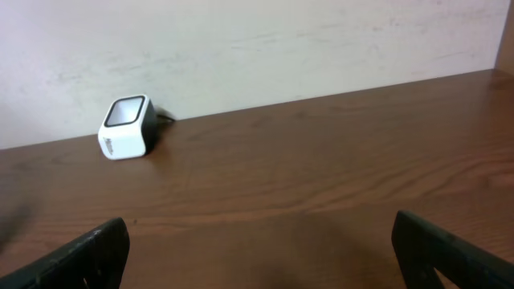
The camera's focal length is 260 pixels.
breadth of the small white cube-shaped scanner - 10.8 centimeters
